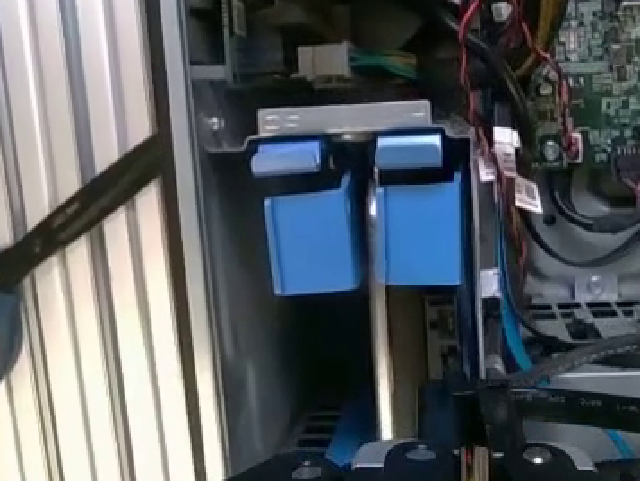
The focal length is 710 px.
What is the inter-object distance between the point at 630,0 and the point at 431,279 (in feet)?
0.59

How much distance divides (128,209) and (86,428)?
0.12 metres

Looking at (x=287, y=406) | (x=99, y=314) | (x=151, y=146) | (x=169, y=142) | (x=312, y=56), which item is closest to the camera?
(x=169, y=142)

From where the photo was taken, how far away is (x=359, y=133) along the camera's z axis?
17.9 cm

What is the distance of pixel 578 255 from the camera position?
31.8cm

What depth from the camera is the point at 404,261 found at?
18.1 centimetres

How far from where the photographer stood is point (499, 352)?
9.02 inches

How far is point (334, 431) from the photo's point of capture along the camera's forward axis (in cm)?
26.0

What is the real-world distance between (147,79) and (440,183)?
21.5cm

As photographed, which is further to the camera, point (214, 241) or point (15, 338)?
point (15, 338)

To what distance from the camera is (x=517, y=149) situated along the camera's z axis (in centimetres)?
25.5

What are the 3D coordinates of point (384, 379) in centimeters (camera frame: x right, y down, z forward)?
(1.8, 3.8, 19.5)

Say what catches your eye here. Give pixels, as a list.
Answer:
- black flat wire (622, 411)

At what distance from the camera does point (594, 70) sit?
290 mm

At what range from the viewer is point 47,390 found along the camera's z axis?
38.3cm

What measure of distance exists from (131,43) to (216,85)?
17.9 centimetres

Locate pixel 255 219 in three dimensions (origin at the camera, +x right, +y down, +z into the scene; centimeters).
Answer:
(-1.9, -0.6, 21.4)
